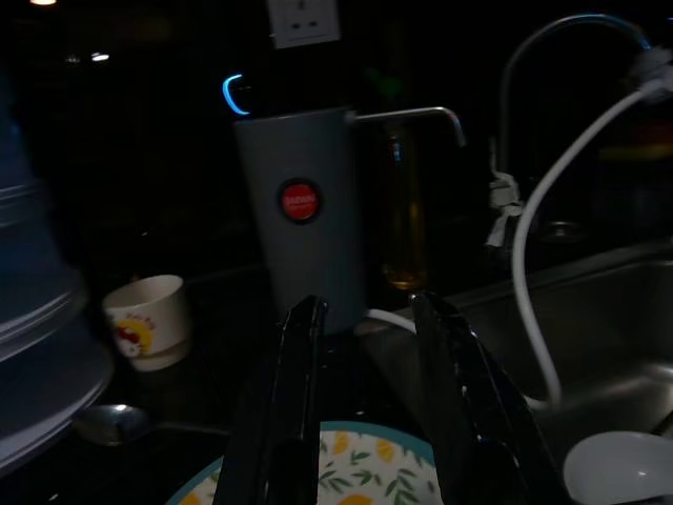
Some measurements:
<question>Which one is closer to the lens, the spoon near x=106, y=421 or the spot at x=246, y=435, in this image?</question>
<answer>spot at x=246, y=435</answer>
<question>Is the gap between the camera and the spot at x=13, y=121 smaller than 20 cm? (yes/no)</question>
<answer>no</answer>
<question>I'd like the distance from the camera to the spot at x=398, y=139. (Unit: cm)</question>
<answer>50.1</answer>
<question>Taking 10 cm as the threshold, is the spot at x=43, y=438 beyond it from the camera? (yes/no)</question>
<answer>yes</answer>
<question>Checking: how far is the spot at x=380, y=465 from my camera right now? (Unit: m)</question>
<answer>0.278</answer>
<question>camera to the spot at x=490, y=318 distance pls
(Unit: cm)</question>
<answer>55.1</answer>
